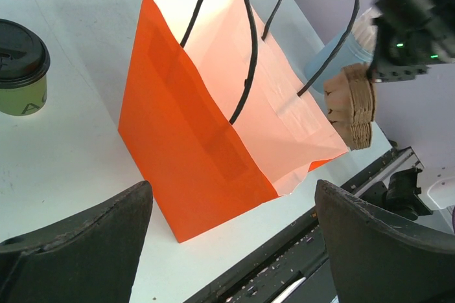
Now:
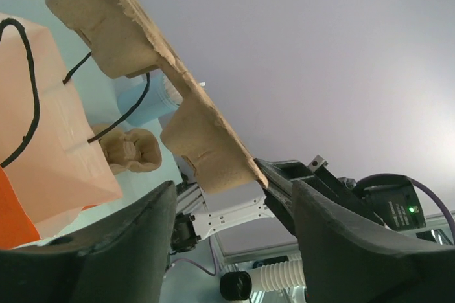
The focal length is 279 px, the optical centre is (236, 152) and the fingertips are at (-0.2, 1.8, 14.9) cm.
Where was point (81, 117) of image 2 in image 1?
[287, 70]
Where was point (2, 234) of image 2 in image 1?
[243, 194]
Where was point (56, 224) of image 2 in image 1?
[289, 182]
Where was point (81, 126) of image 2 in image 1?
[287, 80]
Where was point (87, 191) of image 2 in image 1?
[306, 151]
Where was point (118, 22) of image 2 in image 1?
out of view
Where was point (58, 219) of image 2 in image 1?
[288, 177]
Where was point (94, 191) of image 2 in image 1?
[315, 149]
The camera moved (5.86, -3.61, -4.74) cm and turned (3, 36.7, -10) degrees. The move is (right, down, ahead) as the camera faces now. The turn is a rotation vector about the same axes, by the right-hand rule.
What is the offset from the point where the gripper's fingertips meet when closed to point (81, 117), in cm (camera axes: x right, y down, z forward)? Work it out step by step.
Same point in image 1: (287, 70)
Lens distortion: small
Without the rotation = (287, 70) rotated by (-3, -36.7, 10) degrees = (114, 74)
Parallax in y = 74 - 117 = -43 px
Pixels from centre = 74 - 152 = -78 px
Depth = (focal length * move down - pixels from centre * move ahead) / parallax = (279 * (-3.61) - (-78) * (-4.74)) / (-43) = (-1007.19 - 369.72) / (-43) = -1376.91 / (-43) = 32.0 cm
Right of the camera = (x - centre x) * depth / focal length = (81 - 236) * 32.0 / 279 = -17.8 cm
Down from the camera = (y - centre y) * depth / focal length = (117 - 152) * 32.0 / 279 = -4.0 cm
From the fingertips = (right, down, depth) - fingertips = (-17.8, -4.0, 32.0) - (-0.2, 1.8, 14.9) = (-17.6, -5.8, 17.1) cm
Between the fingers? no
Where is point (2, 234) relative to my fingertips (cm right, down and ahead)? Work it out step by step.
Same point in image 1: (243, 194)
Lens distortion: small
Without the rotation = (243, 194) rotated by (-3, -36.7, 10) degrees = (27, 203)
Parallax in y = 203 - 234 = -31 px
Pixels from centre = 203 - 152 = 51 px
Depth = (focal length * move down - pixels from centre * move ahead) / parallax = (279 * (-3.61) - 51 * (-4.74)) / (-31) = (-1007.19 - (-241.74)) / (-31) = -765.45 / (-31) = 24.7 cm
Right of the camera ≈ -20.9 cm
Down from the camera ≈ 7.3 cm
From the fingertips = (right, down, depth) - fingertips = (-20.9, 7.3, 24.7) - (-0.2, 1.8, 14.9) = (-20.7, 5.5, 9.8) cm
Between the fingers? no
